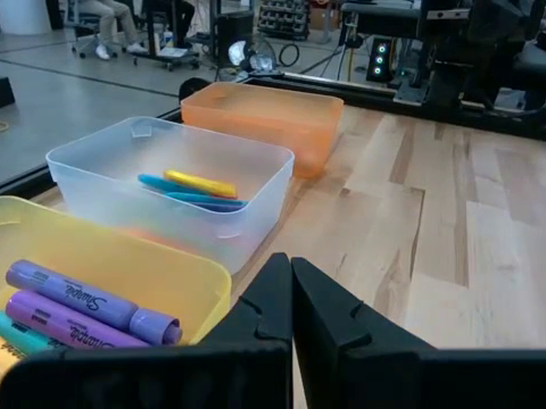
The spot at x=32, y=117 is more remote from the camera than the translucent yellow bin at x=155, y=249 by two hundred eighty-two centimetres.
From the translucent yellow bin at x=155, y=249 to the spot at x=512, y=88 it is ninety-six centimetres.
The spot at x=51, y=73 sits four hundred nine centimetres from the camera.
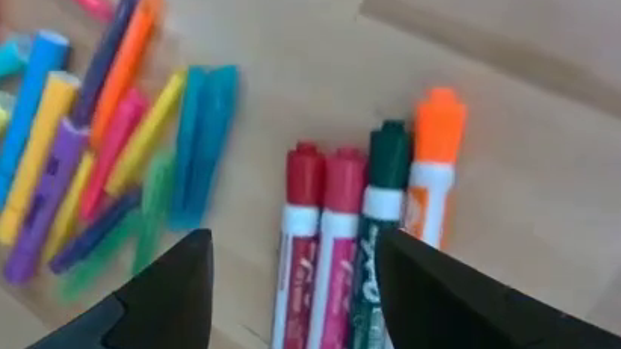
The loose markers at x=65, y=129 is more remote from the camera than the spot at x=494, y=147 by six centimetres.
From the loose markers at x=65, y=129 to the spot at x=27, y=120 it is three centimetres.
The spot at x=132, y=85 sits twenty-six centimetres from the camera.
